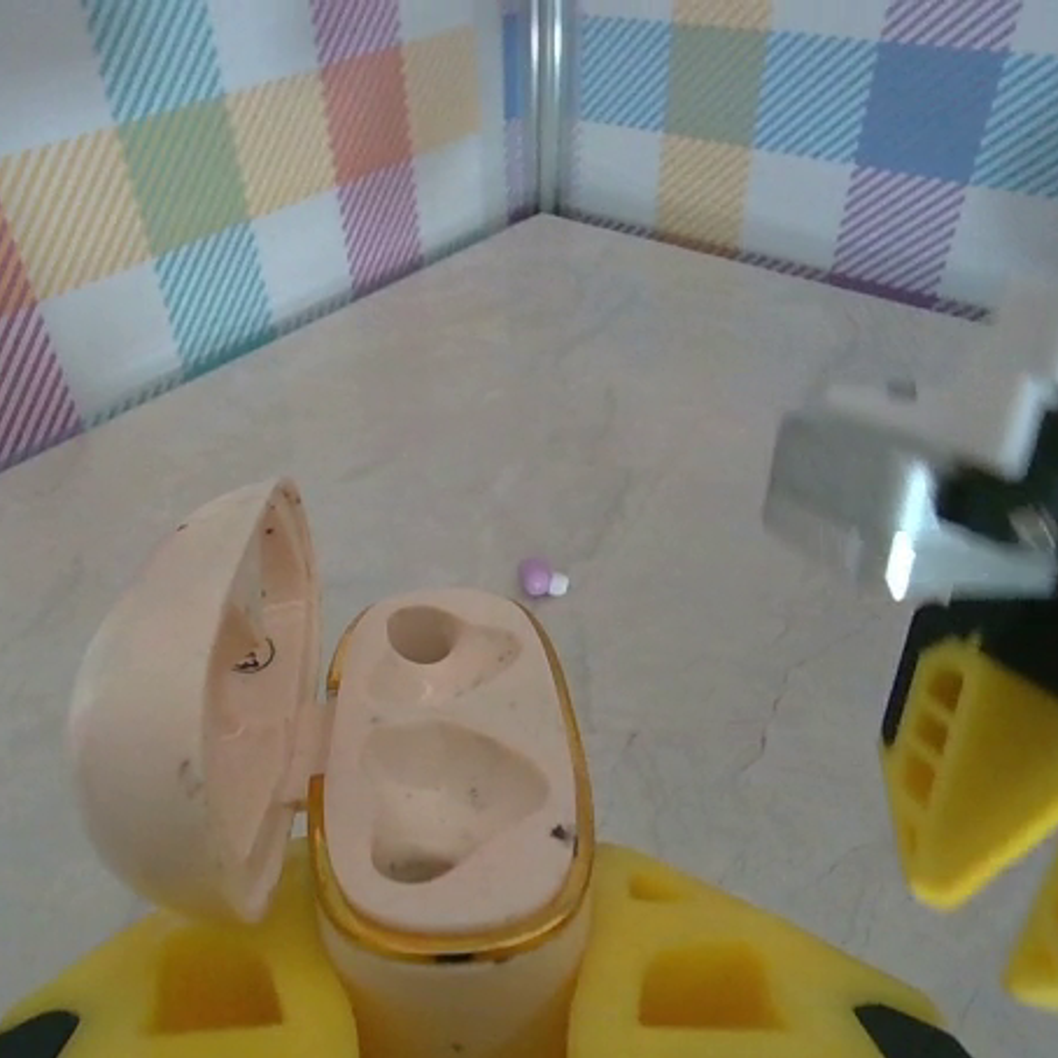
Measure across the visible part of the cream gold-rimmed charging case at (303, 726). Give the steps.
True size ≈ 4.4 cm
Opposite edges: (136, 579), (575, 966)
Size in pixels = √((575 − 136)² + (966 − 579)²) = 585 px
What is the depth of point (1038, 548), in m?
0.142
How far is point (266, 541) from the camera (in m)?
0.093
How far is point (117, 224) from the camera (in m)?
0.607
